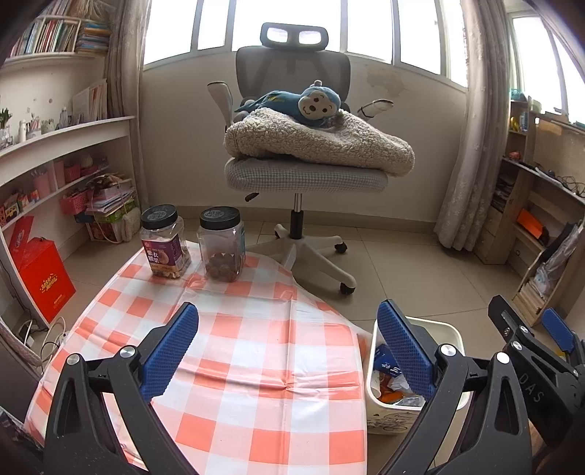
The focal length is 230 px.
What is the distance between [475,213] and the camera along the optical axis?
39.85 inches

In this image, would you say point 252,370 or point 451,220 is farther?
point 451,220

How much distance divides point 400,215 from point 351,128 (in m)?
1.011

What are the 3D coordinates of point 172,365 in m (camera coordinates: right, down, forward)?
(-0.050, 0.054, 0.078)

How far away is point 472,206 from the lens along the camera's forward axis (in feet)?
3.238

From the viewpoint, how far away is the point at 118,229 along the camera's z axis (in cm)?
108.8

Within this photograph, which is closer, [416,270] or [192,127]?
[416,270]

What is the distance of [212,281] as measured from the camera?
0.520m

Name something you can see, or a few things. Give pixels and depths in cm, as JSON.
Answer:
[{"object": "orange-and-white checked tablecloth", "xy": [256, 365], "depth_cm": 34.2}, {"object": "blue plush monkey", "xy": [292, 104], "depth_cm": 56.2}, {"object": "grey office chair", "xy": [303, 171], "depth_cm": 53.1}]

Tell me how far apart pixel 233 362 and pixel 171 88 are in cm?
143.7

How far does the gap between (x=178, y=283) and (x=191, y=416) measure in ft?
1.092

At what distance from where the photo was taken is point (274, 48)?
745 millimetres

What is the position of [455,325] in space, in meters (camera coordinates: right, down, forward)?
(0.698, 0.348, 0.701)

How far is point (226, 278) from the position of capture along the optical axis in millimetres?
525

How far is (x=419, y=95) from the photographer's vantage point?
38.25 inches

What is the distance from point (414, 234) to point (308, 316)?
1250 millimetres

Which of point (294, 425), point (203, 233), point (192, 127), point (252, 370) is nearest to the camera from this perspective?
point (294, 425)

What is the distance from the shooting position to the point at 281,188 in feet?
1.756
